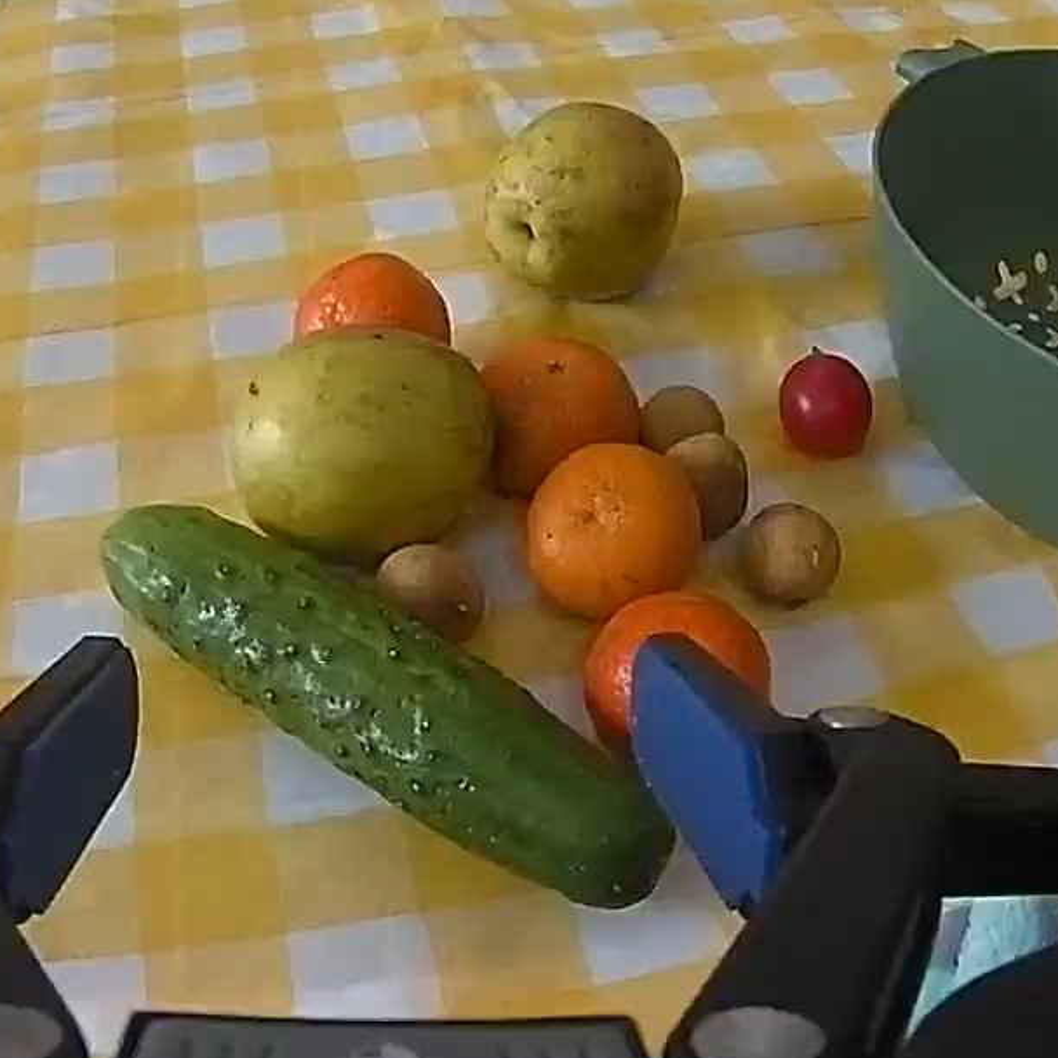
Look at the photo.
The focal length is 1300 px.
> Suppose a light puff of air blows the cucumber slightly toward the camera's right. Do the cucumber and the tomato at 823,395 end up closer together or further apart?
closer together
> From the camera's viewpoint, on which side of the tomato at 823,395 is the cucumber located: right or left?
left
